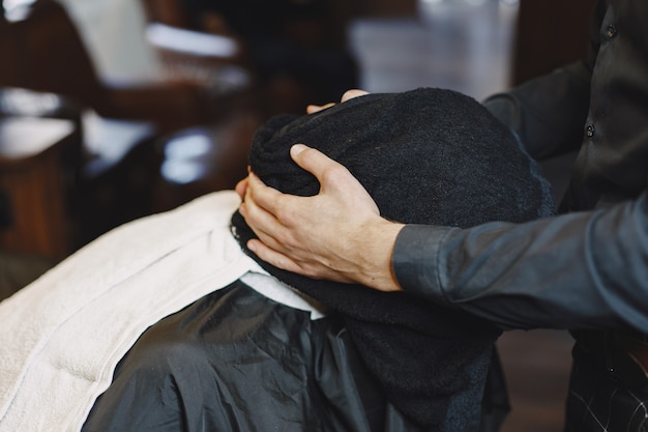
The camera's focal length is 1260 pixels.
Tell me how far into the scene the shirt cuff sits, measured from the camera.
Approximately 1.33 meters.
